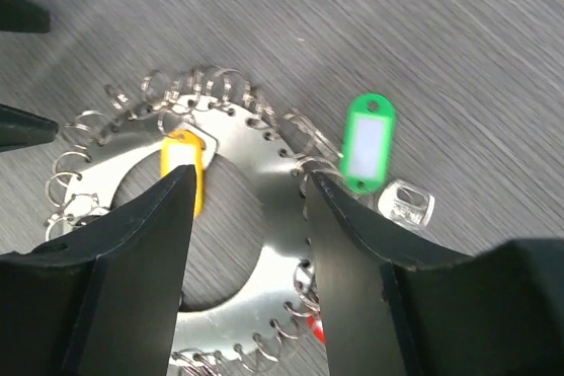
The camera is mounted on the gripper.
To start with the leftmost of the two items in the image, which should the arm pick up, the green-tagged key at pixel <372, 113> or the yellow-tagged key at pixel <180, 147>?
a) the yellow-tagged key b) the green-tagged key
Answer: a
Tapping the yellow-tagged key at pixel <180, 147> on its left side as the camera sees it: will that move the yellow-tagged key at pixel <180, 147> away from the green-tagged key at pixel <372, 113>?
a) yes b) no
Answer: b
